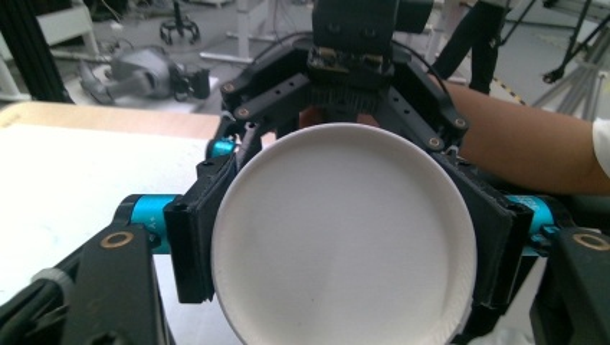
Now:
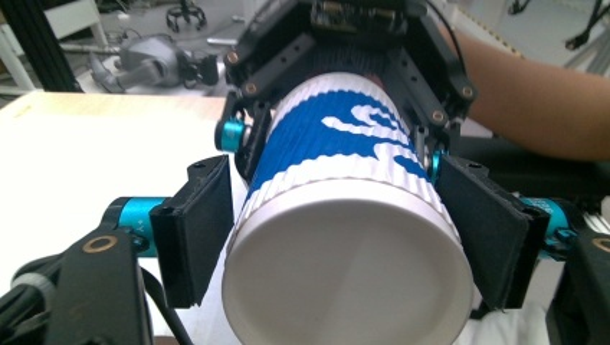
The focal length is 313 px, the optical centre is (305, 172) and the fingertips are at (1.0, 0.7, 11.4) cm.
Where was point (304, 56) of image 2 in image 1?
[298, 90]
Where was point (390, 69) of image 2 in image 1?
[383, 104]
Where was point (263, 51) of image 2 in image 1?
[259, 84]
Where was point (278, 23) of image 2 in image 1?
[275, 63]
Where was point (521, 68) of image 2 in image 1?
[500, 111]
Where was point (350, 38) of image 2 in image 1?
[343, 77]
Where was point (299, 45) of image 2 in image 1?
[294, 81]
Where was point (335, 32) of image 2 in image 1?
[329, 72]
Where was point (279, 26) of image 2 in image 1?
[276, 65]
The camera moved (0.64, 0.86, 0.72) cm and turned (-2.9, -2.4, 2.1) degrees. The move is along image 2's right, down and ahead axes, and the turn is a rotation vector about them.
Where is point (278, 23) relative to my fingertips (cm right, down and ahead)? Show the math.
Same point in image 1: (275, 63)
Lens distortion: small
With the camera's turn undone = (275, 63) rotated by (2.9, 2.4, -2.1) degrees = (283, 46)
Disparity in y = 46 - 23 = 23 px
Pixels from centre = 46 - 172 = -126 px
Depth = (focal length * move down - pixels from centre * move ahead) / disparity = (313 * 0.86 - (-126) * 0.72) / 23 = (269.18 - (-90.72)) / 23 = 359.9 / 23 = 15.6 cm
Right of the camera = (x - centre x) * depth / focal length = (278 - 305) * 15.6 / 313 = -1.3 cm
Down from the camera = (y - centre y) * depth / focal length = (23 - 172) * 15.6 / 313 = -7.4 cm
Offset = (right, down, depth) - fingertips = (-1.3, -7.4, 15.6) - (1.0, 0.7, 11.4) = (-2.3, -8.1, 4.2) cm
Between the fingers? no
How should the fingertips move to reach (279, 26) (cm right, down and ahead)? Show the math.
Same point in image 1: (276, 65)
Lens distortion: small
With the camera's turn undone = (276, 65) rotated by (2.9, 2.4, -2.1) degrees = (285, 48)
Disparity in y = 48 - 26 = 22 px
Pixels from centre = 48 - 172 = -124 px
Depth = (focal length * move down - pixels from centre * move ahead) / disparity = (313 * 0.86 - (-124) * 0.72) / 22 = (269.18 - (-89.28)) / 22 = 358.46 / 22 = 16.3 cm
Right of the camera = (x - centre x) * depth / focal length = (279 - 305) * 16.3 / 313 = -1.4 cm
Down from the camera = (y - centre y) * depth / focal length = (26 - 172) * 16.3 / 313 = -7.6 cm
Offset = (right, down, depth) - fingertips = (-1.4, -7.6, 16.3) - (1.0, 0.7, 11.4) = (-2.4, -8.3, 4.9) cm
Between the fingers? no
